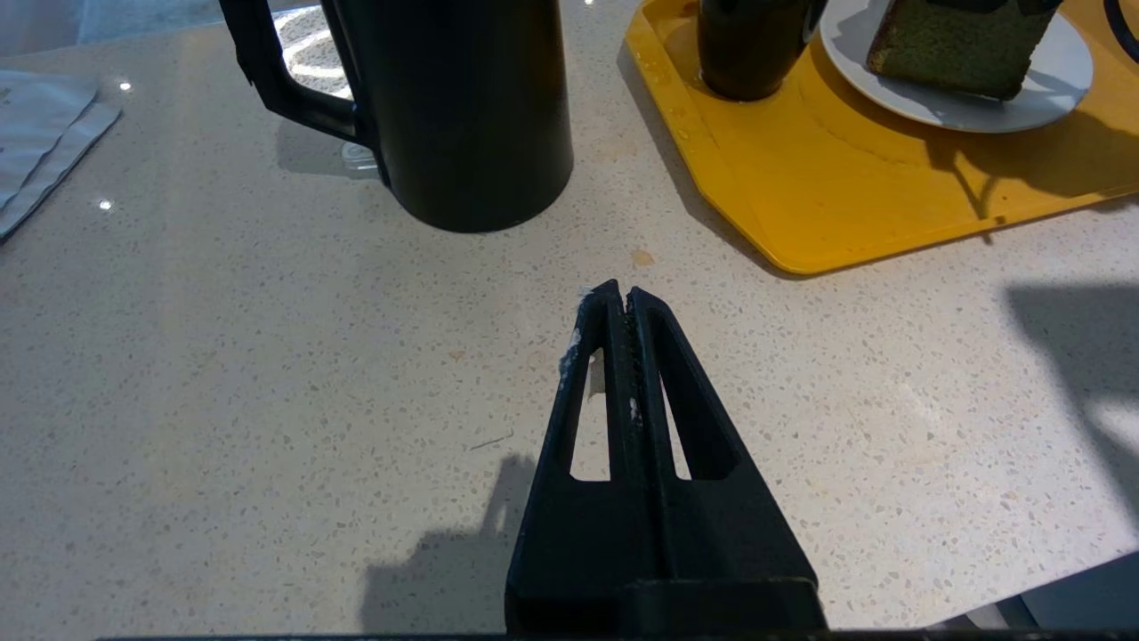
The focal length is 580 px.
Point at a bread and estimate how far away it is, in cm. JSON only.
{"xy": [955, 45], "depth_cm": 42.2}
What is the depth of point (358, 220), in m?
0.399
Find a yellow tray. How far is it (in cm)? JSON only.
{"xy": [848, 185], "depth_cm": 41.1}
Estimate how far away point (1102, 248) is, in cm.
38.4
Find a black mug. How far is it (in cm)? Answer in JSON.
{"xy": [456, 114], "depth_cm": 31.2}
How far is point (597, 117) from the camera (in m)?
0.448
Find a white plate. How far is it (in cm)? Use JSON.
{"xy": [1057, 83], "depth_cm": 44.0}
